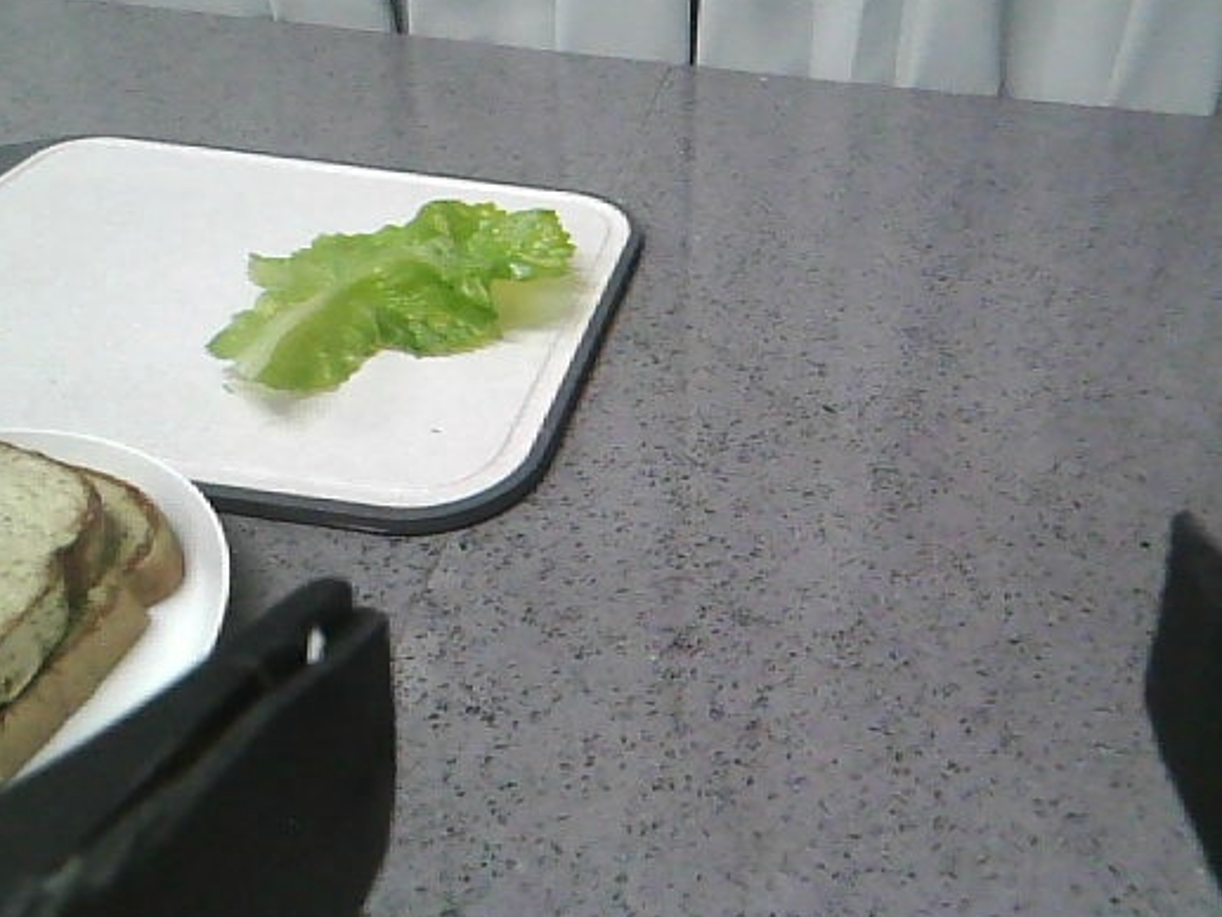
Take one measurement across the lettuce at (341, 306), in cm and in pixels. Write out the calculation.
Real size ≈ 14.7 cm
Endpoints: (206, 345), (570, 243)
Size in pixels = √((570 - 206)² + (345 - 243)²) = 378 px
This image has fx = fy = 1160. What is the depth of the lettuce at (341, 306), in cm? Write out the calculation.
Distance from the camera = focal length · real size / size in pixels = 1160 · 14.7 / 378 = 45.1 cm
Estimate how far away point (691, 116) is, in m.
0.699
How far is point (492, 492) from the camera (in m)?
0.398
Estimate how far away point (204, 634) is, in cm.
32.6
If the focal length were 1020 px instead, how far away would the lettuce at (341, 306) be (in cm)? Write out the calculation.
Distance from the camera = focal length · real size / size in pixels = 1020 · 14.7 / 378 = 39.7 cm
